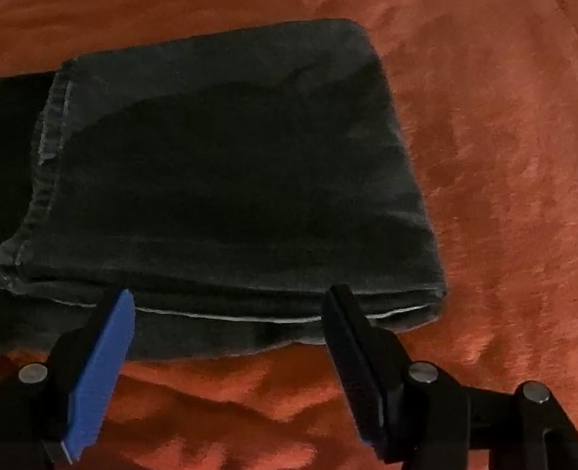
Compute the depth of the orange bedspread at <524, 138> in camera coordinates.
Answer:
322 mm, roughly.
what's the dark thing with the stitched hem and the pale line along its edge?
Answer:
it looks like a folded piece of dark clothing, probably a pair of jeans or pants.
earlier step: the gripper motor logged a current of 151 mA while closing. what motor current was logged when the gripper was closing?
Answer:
151 mA
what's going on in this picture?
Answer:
a robot gripper with two fingers, one showing a blue face, is reaching toward a folded dark garment on a shiny reddish-orange cloth.
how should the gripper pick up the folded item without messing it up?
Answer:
pinch all the folded layers together at an edge and lift slowly so it doesn't come unfolded.
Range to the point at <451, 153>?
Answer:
316 mm from the camera.
